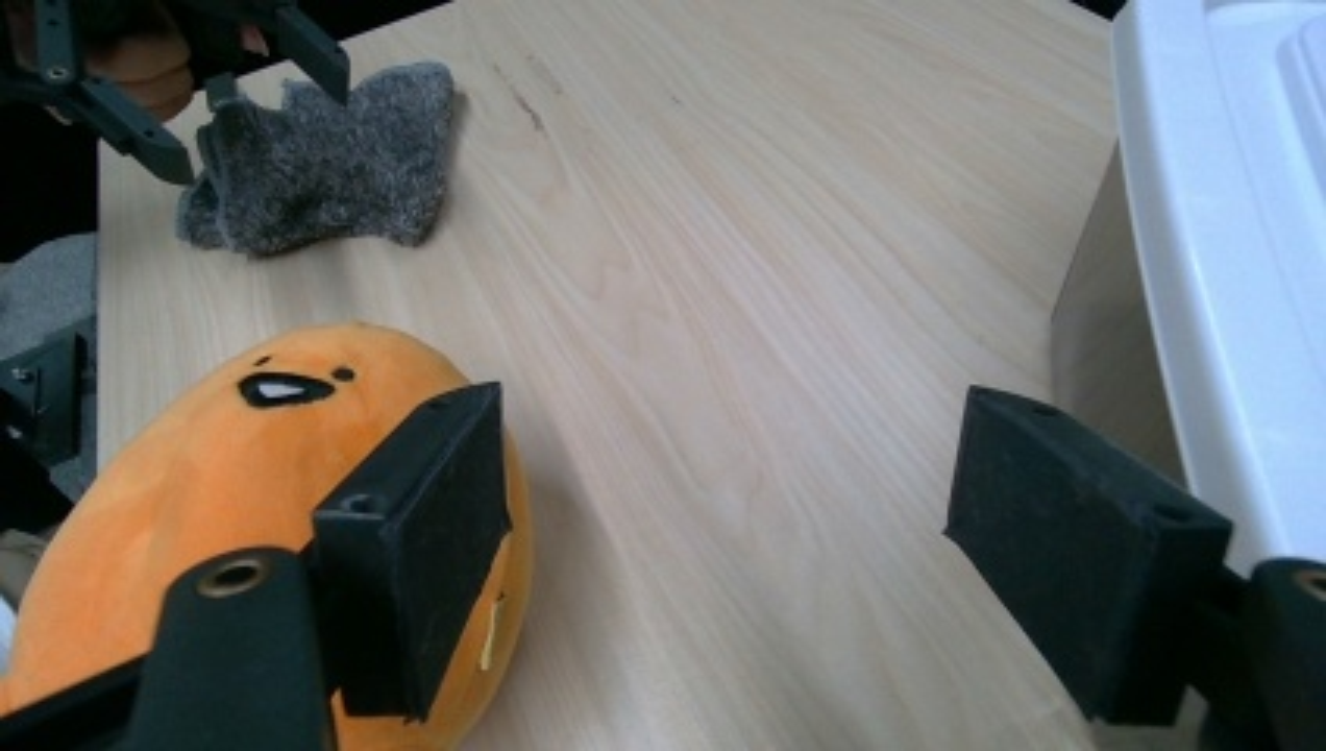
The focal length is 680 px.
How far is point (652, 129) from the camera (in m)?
0.40
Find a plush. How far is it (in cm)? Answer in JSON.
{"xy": [223, 477], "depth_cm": 16.4}
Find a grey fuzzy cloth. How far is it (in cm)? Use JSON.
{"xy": [320, 167], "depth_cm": 35.3}
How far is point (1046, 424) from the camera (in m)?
0.09
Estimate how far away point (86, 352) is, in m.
1.30
